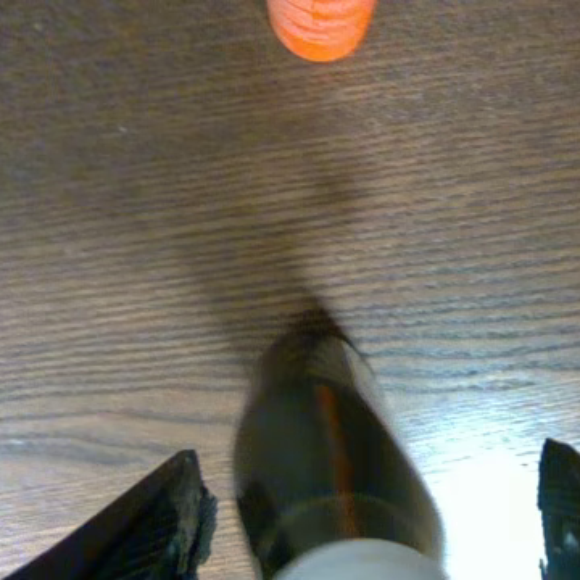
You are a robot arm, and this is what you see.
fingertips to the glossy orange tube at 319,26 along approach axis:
6.3cm
